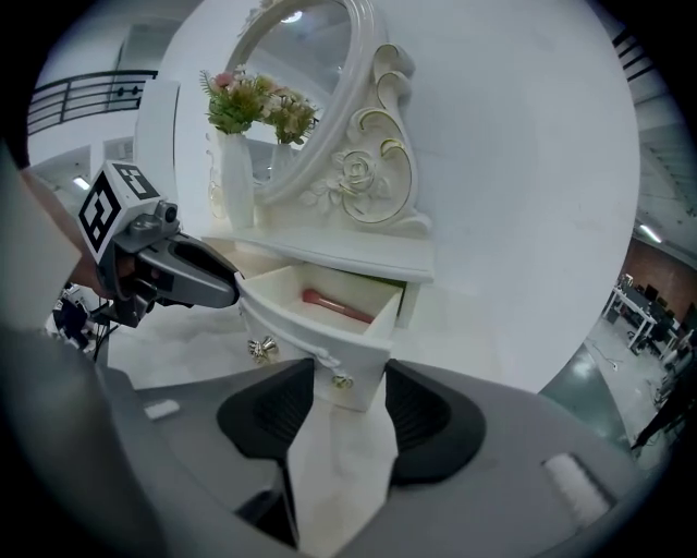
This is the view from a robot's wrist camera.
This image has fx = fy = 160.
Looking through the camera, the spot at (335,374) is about 4 in away.
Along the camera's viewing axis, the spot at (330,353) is 4 in out.
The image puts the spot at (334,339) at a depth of 4 in.
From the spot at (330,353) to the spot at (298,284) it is 5 in.
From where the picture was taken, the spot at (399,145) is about 8 in away.
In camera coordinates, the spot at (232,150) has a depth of 10 in.
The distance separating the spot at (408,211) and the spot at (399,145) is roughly 4 in.
